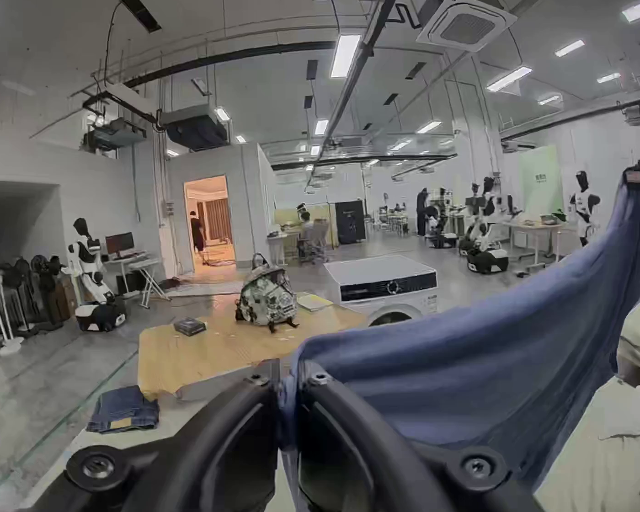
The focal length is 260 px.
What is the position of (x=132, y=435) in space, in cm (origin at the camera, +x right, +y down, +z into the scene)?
(-58.7, 61.0, 56.5)

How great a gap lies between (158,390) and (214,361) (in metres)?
0.24

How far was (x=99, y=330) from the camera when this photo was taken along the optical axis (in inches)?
102.12

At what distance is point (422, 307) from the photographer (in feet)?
4.36

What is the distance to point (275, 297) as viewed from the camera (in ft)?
3.98

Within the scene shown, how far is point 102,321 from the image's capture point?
8.585ft

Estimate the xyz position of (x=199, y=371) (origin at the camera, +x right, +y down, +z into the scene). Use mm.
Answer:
(-420, 423, 810)

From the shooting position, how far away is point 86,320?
2.55 metres

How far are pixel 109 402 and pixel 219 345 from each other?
538 mm

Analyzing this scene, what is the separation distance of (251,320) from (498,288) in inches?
139.21

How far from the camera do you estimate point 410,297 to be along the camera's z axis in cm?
132.9

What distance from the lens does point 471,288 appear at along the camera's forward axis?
11.103 feet

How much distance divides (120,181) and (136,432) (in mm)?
5073

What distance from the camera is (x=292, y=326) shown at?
1.17 meters

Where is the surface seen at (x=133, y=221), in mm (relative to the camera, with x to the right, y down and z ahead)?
(-3645, -670, 4202)

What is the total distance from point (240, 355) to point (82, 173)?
15.009ft

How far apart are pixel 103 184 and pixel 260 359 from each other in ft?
15.69

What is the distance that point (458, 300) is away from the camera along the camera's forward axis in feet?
10.20
